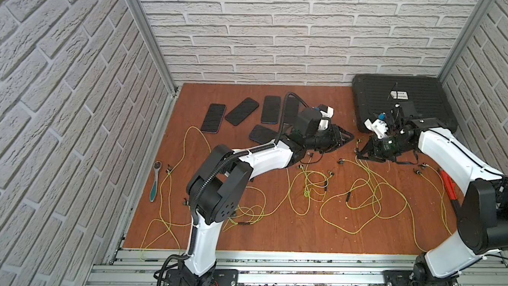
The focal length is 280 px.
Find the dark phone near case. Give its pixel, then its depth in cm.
(291, 105), 118.6 cm
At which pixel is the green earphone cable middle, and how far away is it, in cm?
(308, 184), 93.0 cm
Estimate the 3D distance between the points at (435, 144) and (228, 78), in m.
0.896
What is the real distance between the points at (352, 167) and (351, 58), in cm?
46.0
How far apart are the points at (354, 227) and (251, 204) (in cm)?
33.6
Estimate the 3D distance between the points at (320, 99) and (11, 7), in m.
0.961
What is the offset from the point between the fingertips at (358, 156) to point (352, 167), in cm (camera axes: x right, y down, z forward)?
0.9, 5.7, 11.3
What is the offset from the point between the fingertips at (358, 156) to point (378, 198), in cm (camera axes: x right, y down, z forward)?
7.6, 14.6, 3.8
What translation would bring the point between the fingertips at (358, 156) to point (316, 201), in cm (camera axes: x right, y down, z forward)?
-13.0, 15.1, 2.7
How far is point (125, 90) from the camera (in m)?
0.919
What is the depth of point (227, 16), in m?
1.006
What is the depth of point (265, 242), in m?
0.832
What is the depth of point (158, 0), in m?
0.954
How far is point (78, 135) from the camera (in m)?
0.706
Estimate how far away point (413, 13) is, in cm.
99.2
